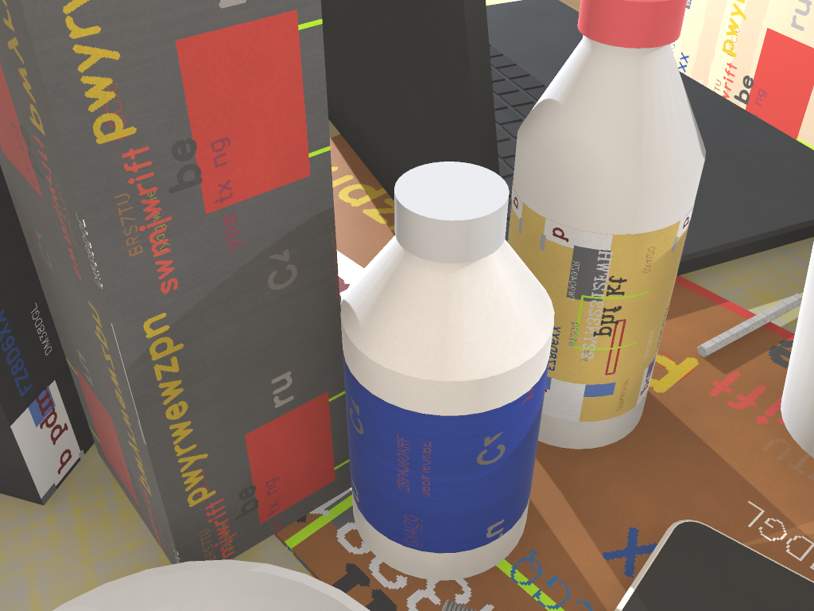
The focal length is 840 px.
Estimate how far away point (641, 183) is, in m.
0.249
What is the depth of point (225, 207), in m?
0.208
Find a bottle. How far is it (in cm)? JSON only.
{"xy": [444, 378], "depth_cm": 21.9}
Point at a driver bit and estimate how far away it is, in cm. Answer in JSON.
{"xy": [749, 325], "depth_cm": 36.9}
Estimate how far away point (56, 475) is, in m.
0.302
